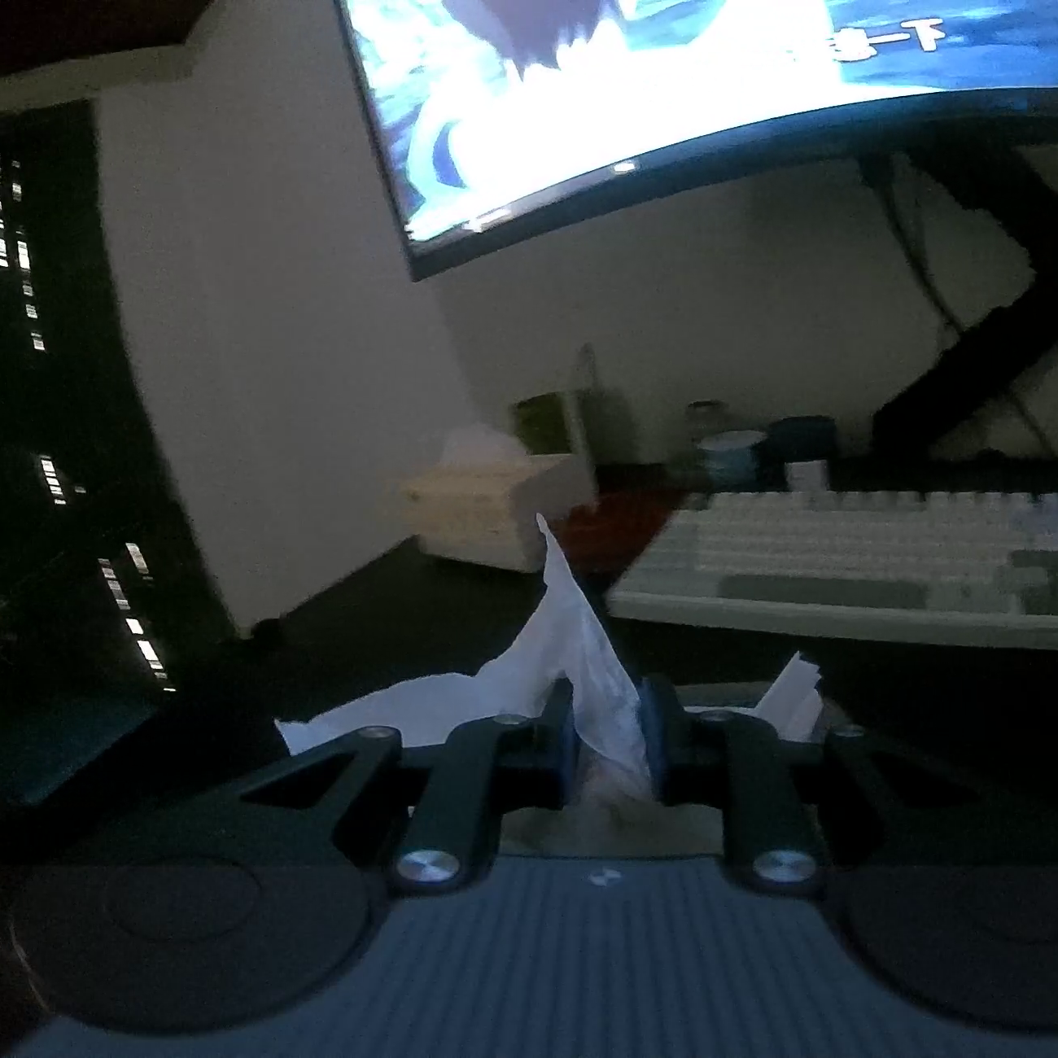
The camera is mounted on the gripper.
(1) Pushing the curved monitor from its right side in the image, would it travel toward the middle or the edge of the photo?
1: the edge
2: the middle
Solution: 2: the middle
(2) After swapping the curved monitor with the white tissue, is the curved monitor on the right or left side of the white tissue, as seen by the camera?
1: right
2: left
Solution: 2: left
(3) If this were one lens of a stereo pair, which would show the smaller disparity between left and right images: the white tissue or the curved monitor?
1: the white tissue
2: the curved monitor
Solution: 2: the curved monitor
(4) Between the white keyboard seen at <880, 562> and the image centre, which has the larger pixel x-coordinate, the object or the centre?
1: the object
2: the centre
Solution: 1: the object
(5) If someone denied that the curved monitor is nearer the camera than the white tissue, would they be right or wrong?
1: right
2: wrong
Solution: 1: right
